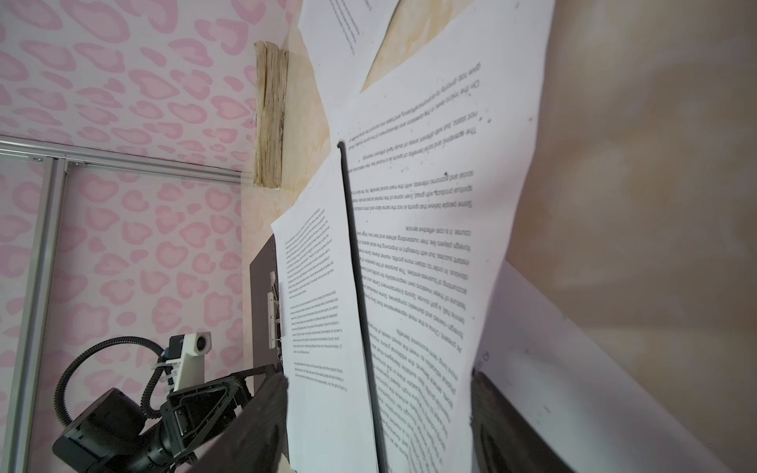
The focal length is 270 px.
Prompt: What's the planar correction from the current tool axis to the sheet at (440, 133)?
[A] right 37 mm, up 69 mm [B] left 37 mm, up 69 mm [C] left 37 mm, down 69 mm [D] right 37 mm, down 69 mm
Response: [A]

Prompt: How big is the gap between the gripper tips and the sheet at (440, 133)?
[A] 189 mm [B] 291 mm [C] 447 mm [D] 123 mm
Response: [D]

